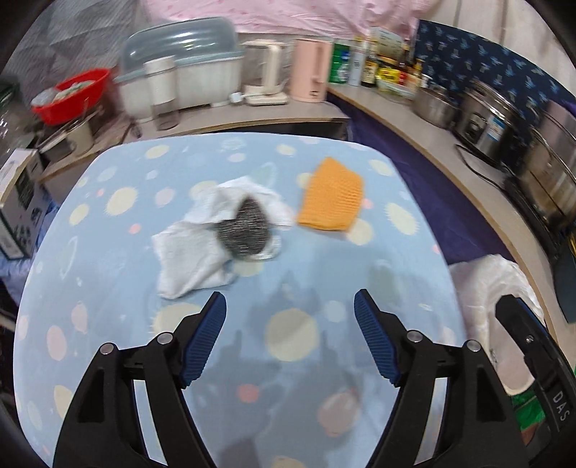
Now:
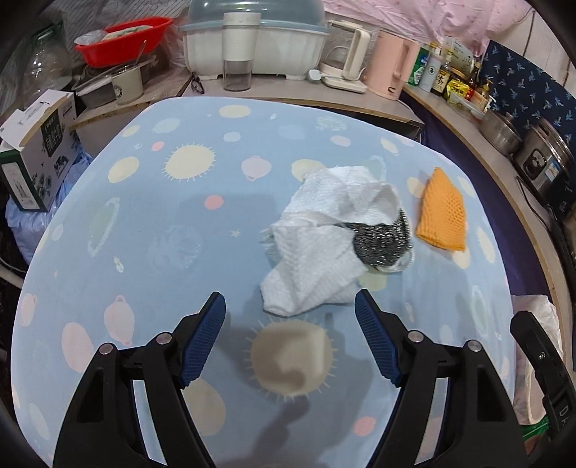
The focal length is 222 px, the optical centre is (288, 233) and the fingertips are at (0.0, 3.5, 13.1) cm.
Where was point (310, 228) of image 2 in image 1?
[174, 233]
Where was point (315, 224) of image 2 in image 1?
[180, 230]
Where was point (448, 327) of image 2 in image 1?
[338, 303]
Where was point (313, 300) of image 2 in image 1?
[189, 285]
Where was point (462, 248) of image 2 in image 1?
[353, 226]
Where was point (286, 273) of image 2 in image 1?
[165, 267]
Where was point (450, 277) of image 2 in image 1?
[341, 255]
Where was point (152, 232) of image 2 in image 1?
[98, 256]
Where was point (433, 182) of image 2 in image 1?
[319, 172]
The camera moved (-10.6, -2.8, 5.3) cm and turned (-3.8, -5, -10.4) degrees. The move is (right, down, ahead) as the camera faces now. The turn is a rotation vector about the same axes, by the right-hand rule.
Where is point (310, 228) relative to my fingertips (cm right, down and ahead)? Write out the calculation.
In image 1: (174, 233)
Lens distortion: too large to triangulate
Depth: about 16.3 cm
Right of the camera = (x - centre x) * depth / focal length = (310 - 288) * 16.3 / 222 = 1.6 cm
Down from the camera = (y - centre y) * depth / focal length = (228 - 233) * 16.3 / 222 = -0.4 cm
Offset = (right, down, depth) - fingertips = (1.6, -0.4, 16.3) - (0.0, 3.5, 13.1) = (1.6, -3.9, 3.2) cm
Would the fingertips close on that exact spot? no
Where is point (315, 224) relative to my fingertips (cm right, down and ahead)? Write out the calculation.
In image 1: (180, 230)
Lens distortion: too large to triangulate
Depth: about 16.4 cm
Right of the camera = (x - centre x) * depth / focal length = (315 - 288) * 16.4 / 222 = 2.0 cm
Down from the camera = (y - centre y) * depth / focal length = (224 - 233) * 16.4 / 222 = -0.7 cm
Offset = (right, down, depth) - fingertips = (2.0, -0.7, 16.4) - (0.0, 3.5, 13.1) = (2.0, -4.2, 3.3) cm
Would the fingertips close on that exact spot? no
